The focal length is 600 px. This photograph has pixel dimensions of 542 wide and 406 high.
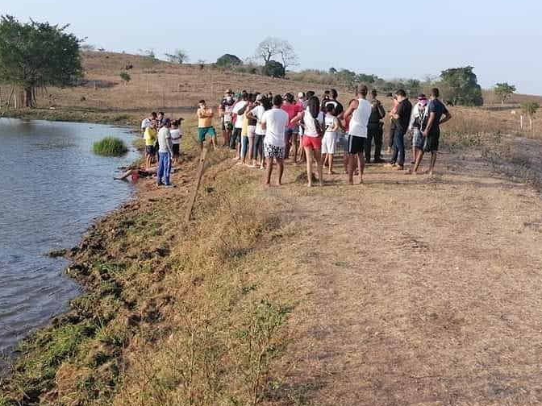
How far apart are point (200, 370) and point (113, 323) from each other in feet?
9.65

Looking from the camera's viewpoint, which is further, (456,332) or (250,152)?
(250,152)

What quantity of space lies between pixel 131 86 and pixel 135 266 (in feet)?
164

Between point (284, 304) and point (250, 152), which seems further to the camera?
point (250, 152)

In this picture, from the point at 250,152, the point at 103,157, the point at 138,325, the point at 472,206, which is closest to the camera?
the point at 138,325

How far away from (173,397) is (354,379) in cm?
135

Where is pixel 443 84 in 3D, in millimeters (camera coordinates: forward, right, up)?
(53422, 15309, 10504)

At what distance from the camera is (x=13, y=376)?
20.4 feet

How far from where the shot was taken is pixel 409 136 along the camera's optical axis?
18458 millimetres

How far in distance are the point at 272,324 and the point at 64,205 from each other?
1081 cm

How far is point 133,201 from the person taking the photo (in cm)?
1466

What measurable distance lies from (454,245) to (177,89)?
48.5 meters

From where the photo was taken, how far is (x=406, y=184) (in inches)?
451

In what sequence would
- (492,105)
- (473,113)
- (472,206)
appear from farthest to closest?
(492,105) > (473,113) > (472,206)

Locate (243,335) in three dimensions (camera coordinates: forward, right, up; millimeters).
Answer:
(4997, -232, -1105)

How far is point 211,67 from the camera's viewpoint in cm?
7588

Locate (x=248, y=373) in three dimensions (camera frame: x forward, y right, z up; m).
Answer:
(4.42, -0.17, -1.26)

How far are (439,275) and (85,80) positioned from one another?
2292 inches

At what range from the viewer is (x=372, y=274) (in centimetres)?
669

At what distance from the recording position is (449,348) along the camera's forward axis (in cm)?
493

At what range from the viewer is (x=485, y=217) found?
9.39 meters

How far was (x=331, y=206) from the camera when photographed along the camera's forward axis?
981 centimetres

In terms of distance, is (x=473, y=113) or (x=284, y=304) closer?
(x=284, y=304)
